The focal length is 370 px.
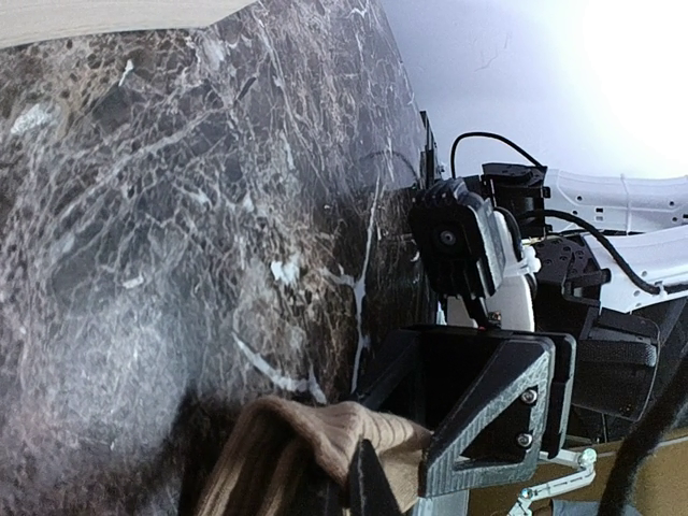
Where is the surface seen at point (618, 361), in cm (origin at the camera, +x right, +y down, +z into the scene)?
(17.3, 6.2, 17.3)

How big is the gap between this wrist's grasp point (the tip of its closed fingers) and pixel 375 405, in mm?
55

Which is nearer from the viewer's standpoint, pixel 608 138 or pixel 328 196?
pixel 328 196

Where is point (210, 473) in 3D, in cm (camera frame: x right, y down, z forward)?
(-3.2, 5.5, 8.0)

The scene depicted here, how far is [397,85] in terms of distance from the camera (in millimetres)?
388

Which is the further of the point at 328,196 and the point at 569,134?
the point at 569,134

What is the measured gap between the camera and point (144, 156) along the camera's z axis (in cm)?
7.7

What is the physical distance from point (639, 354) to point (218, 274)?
236 mm

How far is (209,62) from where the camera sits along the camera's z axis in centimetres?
10.0

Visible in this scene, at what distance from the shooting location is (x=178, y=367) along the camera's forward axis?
0.08m

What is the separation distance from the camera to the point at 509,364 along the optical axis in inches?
5.16

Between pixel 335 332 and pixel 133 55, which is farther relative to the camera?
pixel 335 332

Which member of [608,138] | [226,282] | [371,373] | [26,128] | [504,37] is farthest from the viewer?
[608,138]

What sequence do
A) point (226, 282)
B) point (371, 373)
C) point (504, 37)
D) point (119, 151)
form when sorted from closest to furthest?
point (119, 151) < point (226, 282) < point (371, 373) < point (504, 37)

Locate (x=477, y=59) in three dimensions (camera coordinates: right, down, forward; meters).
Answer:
(0.229, -0.320, 0.503)

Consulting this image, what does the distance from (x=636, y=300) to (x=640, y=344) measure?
3.02 inches

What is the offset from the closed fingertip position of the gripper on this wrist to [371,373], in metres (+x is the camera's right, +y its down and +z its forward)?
(0.014, -0.003, 0.063)

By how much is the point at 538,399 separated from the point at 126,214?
15.7cm

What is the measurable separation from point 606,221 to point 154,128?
42.7 cm

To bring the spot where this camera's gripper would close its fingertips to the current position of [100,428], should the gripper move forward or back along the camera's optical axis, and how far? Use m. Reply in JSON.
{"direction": "back", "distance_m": 0.033}

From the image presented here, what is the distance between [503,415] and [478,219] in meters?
0.08

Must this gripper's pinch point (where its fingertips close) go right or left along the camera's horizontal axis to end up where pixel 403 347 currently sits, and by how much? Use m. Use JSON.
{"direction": "right", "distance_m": 0.030}

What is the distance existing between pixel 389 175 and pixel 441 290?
0.14m

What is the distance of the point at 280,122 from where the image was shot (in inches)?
5.44

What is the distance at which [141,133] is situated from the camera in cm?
7.6

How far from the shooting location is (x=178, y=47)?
8.8 cm

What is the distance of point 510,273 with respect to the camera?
16.6 cm
